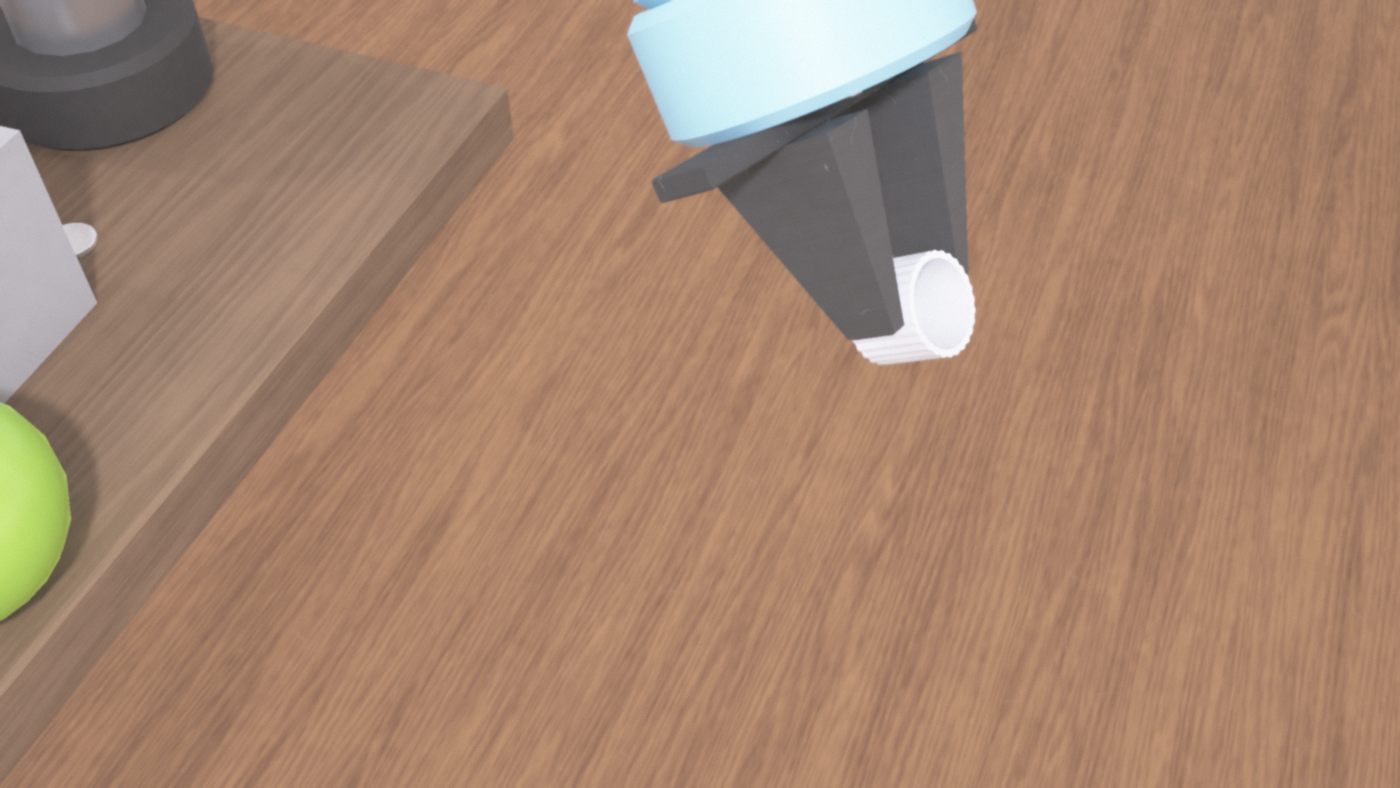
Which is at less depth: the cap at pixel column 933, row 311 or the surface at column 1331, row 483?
the cap at pixel column 933, row 311
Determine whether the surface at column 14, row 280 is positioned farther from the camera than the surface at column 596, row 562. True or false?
false
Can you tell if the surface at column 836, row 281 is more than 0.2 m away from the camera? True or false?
true
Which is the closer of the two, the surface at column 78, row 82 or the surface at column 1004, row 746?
the surface at column 78, row 82
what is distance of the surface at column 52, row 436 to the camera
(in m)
0.454 m
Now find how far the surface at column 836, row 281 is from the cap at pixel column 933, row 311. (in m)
0.040 m
